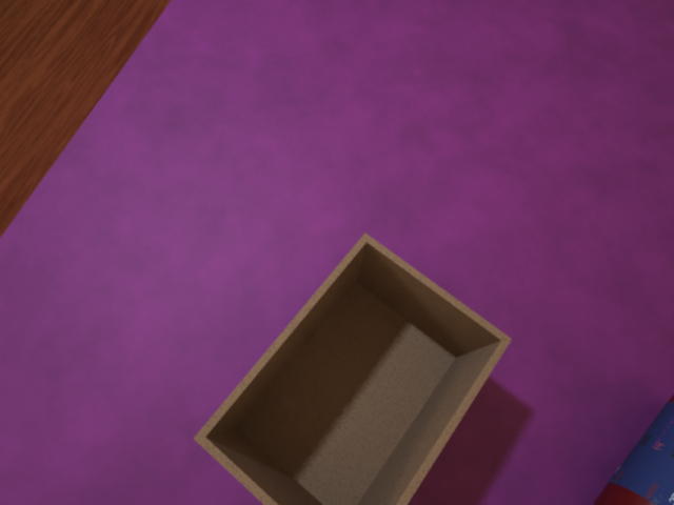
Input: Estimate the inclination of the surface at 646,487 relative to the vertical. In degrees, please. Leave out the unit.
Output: 34
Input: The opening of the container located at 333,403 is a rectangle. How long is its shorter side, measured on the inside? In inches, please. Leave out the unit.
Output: 4.1
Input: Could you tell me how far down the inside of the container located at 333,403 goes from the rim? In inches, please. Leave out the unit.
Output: 3.9
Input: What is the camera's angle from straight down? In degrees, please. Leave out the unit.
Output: 20
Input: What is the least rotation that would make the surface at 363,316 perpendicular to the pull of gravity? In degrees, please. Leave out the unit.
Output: 0
